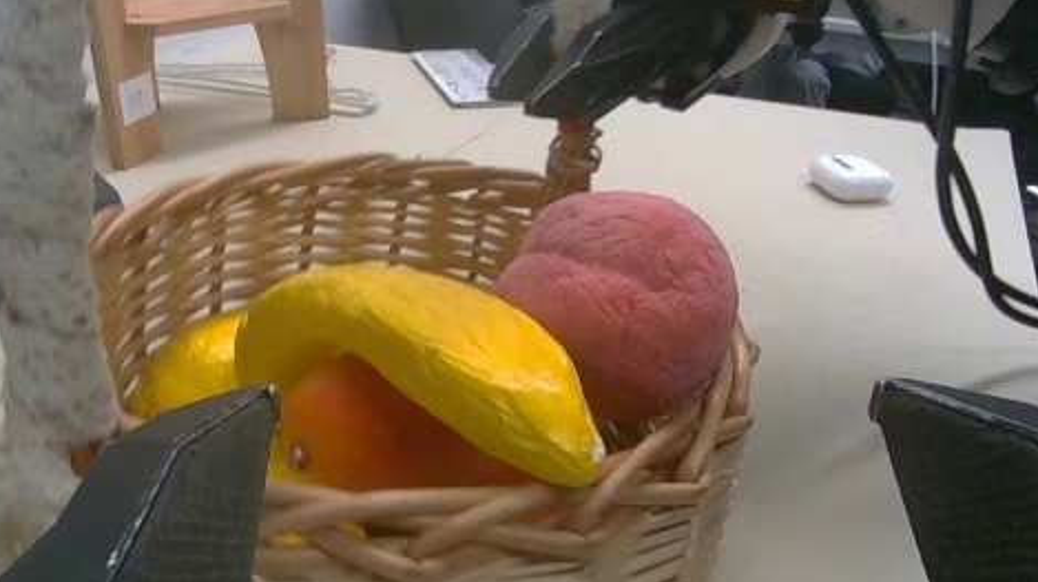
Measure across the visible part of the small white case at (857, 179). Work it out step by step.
True size ≈ 4.8 cm
Endpoints: (813, 179), (890, 179)
Apparent size = 890 − 813 = 77 px
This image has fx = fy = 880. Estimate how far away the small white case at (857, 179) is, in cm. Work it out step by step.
Depth = focal length × true size ÷ apparent size = 880 × 4.8 ÷ 77 = 54.9 cm
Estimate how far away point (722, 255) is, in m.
0.219
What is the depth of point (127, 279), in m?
0.286
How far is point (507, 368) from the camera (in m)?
0.174
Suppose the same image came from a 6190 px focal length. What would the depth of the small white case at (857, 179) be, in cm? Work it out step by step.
Depth = focal length × true size ÷ apparent size = 6190 × 4.8 ÷ 77 = 385.9 cm
